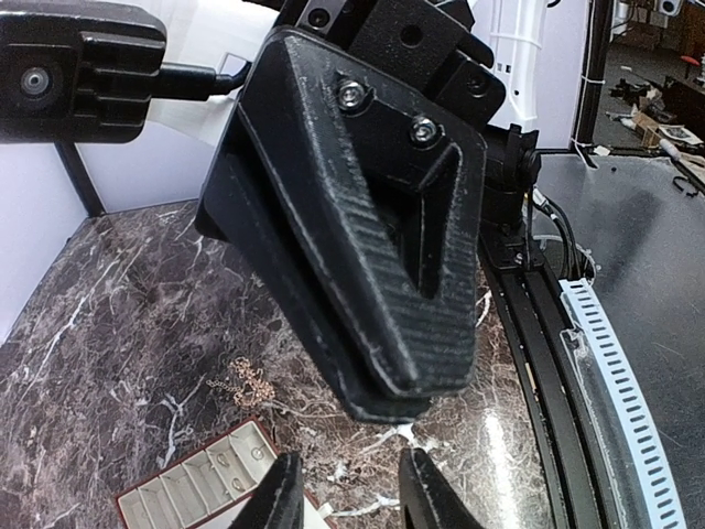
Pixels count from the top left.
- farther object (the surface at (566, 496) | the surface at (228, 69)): the surface at (566, 496)
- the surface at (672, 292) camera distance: 34.9 cm
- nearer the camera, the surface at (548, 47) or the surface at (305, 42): the surface at (305, 42)
